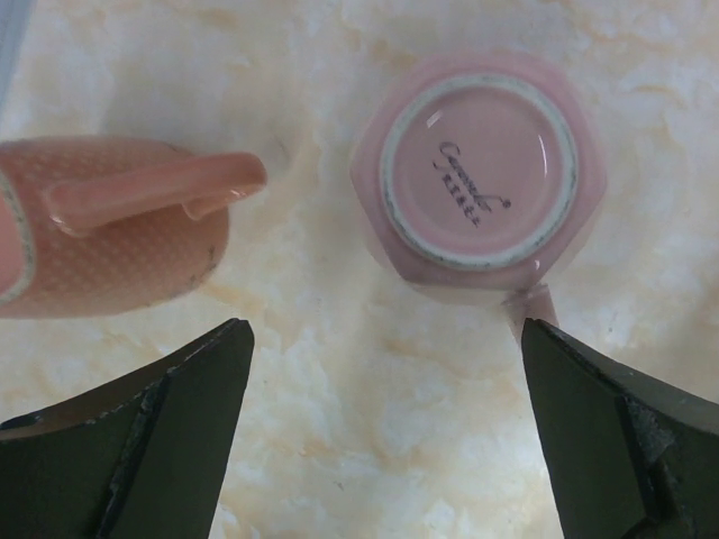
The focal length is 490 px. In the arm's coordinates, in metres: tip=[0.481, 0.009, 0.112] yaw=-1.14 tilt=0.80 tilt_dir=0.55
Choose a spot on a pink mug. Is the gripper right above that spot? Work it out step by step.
Pink mug: pixel (61, 227)
Going straight down, the gripper lands at: (406, 294)
Offset right in the image ~ -0.104 m
Offset up in the image ~ 0.031 m
Image right, in the arm's axes = (cos(yaw), sin(yaw)) = (cos(-1.14), sin(-1.14)) = (0.418, -0.909)
Image up, in the arm's axes = (-sin(yaw), cos(yaw)) = (0.909, 0.418)
Move = offset right * image right + offset up * image up = -0.104 * (0.418, -0.909) + 0.031 * (0.909, 0.418) = (-0.015, 0.107) m
Target = tip + move = (0.481, 0.009) + (-0.015, 0.107) = (0.466, 0.116) m
Distance to move = sqrt((-0.015)**2 + 0.107**2) = 0.108 m
Lined up (within 0.02 m)? 0.108 >= 0.02, so no
